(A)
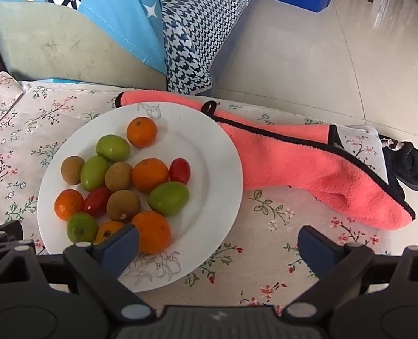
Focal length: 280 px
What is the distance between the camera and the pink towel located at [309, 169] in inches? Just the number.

9.7

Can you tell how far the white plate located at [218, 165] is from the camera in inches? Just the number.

10.4

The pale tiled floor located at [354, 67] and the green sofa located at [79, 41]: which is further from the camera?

pale tiled floor

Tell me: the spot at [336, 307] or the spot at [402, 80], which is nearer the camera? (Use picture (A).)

spot at [336, 307]

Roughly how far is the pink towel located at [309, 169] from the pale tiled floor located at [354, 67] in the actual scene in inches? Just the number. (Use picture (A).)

41.2

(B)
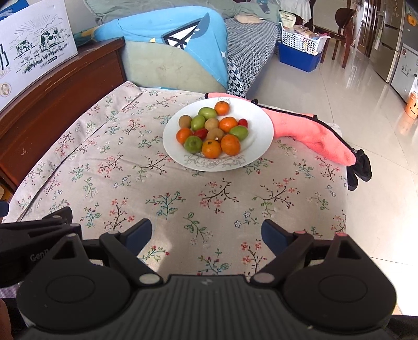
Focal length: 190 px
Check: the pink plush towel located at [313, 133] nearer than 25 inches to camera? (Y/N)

Y

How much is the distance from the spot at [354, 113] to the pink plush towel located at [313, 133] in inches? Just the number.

45.2

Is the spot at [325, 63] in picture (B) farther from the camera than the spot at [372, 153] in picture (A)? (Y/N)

Y

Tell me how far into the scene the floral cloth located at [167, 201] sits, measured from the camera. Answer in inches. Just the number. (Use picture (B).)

11.1

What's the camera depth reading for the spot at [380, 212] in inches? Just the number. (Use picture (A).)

8.9

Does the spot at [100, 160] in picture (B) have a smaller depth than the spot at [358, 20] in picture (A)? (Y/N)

Y

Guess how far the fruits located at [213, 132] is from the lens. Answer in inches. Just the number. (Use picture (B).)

13.1

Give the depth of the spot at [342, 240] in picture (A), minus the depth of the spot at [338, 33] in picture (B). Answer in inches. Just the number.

-47.2

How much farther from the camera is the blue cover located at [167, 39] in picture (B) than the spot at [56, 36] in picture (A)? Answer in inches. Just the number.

2.3

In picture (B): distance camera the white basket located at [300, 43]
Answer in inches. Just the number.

49.6

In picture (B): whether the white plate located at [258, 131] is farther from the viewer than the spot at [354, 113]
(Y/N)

N

